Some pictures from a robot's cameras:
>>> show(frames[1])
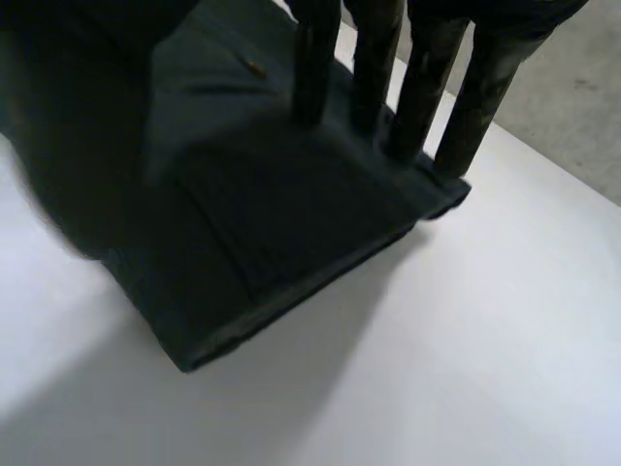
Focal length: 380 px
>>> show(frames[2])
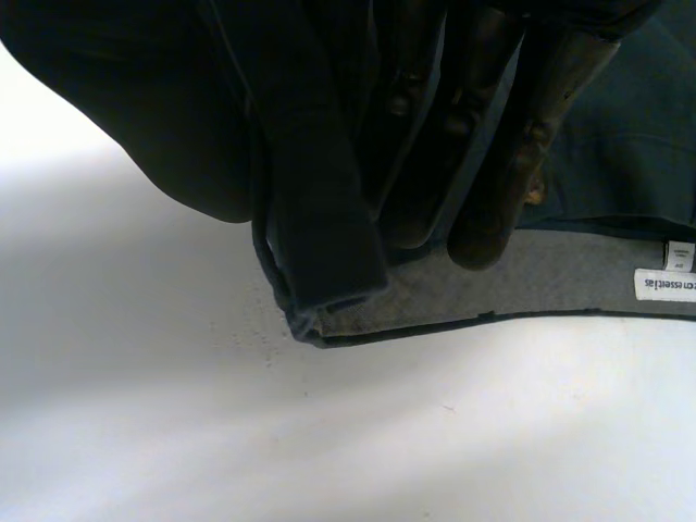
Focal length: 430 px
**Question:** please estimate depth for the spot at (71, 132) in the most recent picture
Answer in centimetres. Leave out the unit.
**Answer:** 30.4

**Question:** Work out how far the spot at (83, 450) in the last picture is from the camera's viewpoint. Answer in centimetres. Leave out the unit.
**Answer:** 26.7

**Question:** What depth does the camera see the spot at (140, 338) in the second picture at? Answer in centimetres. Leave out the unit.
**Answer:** 28.3

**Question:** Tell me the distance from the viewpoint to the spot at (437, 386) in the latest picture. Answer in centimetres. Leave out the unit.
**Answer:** 30.2

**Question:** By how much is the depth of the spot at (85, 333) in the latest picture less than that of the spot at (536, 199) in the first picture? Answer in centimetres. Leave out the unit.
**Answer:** 18.1

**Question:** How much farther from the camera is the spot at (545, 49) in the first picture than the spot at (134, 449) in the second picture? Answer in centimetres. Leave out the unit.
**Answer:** 27.6

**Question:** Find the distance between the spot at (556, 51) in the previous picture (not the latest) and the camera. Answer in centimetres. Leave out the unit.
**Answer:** 54.3

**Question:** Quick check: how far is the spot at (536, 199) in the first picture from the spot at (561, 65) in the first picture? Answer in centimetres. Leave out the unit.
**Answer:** 23.5

